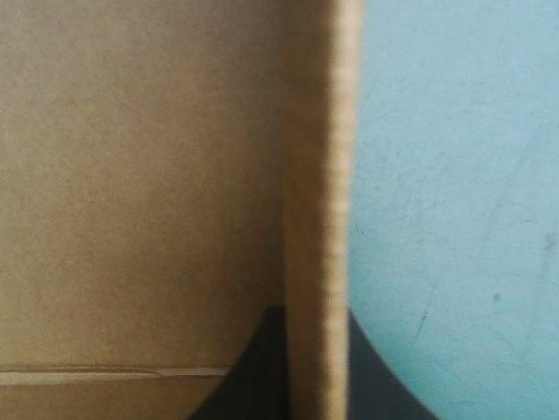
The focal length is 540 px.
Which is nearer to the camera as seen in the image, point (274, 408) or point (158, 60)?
point (274, 408)

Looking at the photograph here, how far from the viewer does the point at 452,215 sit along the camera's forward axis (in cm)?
26.7

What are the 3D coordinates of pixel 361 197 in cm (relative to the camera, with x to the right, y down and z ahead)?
(4.1, -0.6, 26.7)

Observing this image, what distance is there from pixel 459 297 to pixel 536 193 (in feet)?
0.212

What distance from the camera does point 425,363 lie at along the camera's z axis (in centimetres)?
26.7

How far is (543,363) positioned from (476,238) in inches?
2.75

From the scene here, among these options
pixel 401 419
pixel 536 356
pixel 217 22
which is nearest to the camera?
pixel 401 419

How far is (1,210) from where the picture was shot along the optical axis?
0.180 metres

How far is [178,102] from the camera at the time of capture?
172 mm

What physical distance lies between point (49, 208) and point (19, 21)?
2.27 inches

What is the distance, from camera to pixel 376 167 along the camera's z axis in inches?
10.52

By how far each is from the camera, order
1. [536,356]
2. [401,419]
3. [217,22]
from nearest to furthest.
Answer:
1. [401,419]
2. [217,22]
3. [536,356]

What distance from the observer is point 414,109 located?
10.53 inches

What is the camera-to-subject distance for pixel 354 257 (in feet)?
0.876

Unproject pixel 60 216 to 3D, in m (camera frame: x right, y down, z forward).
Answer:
(-0.071, 0.002, 0.180)

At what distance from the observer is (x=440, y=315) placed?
0.267 meters

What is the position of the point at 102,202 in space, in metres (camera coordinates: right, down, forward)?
(-0.058, -0.003, 0.179)

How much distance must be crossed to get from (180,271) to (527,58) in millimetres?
202

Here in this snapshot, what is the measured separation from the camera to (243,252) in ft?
0.598

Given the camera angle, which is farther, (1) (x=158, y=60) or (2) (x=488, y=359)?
(2) (x=488, y=359)

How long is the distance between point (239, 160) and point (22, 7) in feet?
0.254

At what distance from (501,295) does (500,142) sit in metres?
0.076

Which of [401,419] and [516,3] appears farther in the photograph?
[516,3]
